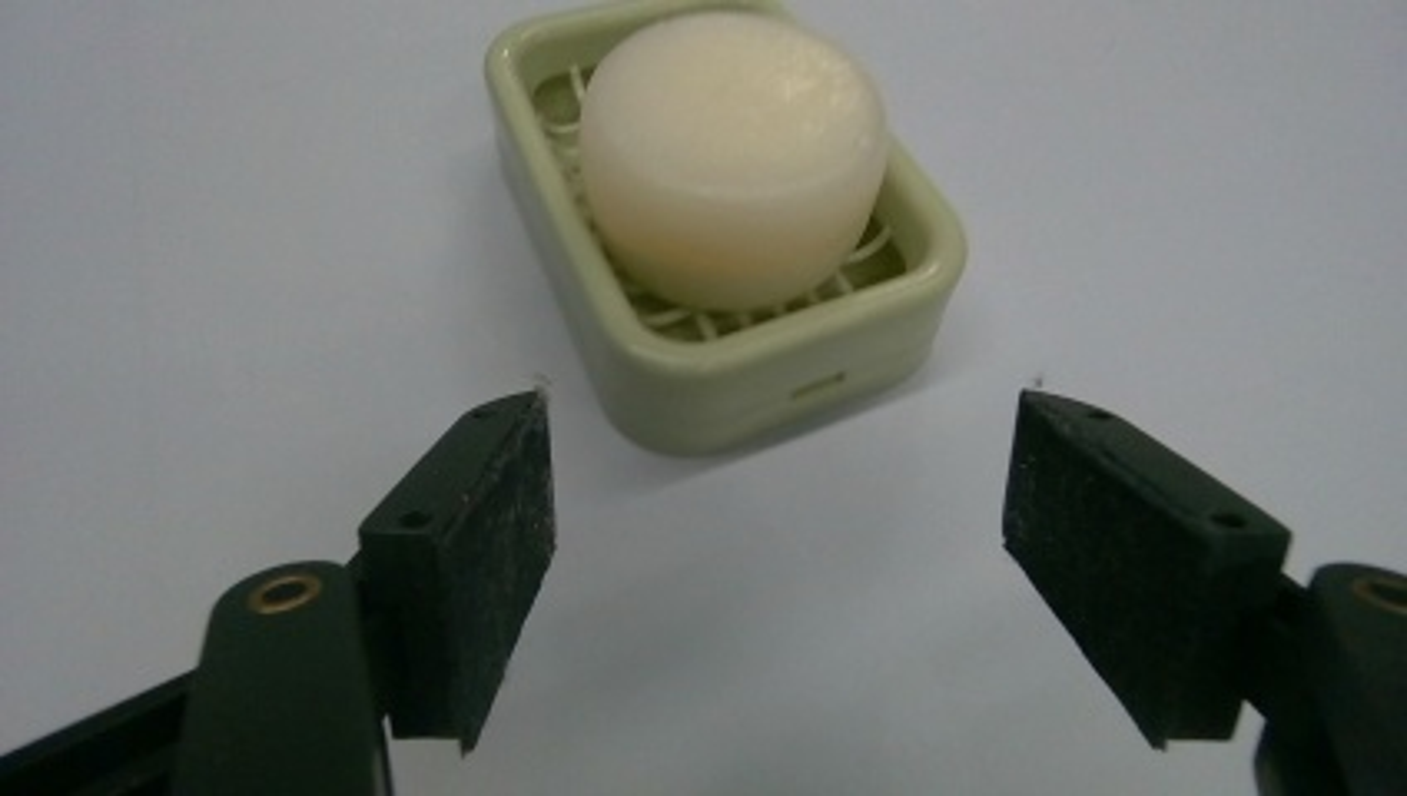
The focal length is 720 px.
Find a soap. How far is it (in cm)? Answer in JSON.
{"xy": [731, 157], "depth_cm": 14.2}
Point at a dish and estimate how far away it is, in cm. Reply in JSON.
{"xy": [731, 356], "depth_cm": 14.0}
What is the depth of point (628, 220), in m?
0.145
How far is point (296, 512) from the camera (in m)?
0.153
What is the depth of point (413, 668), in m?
0.071
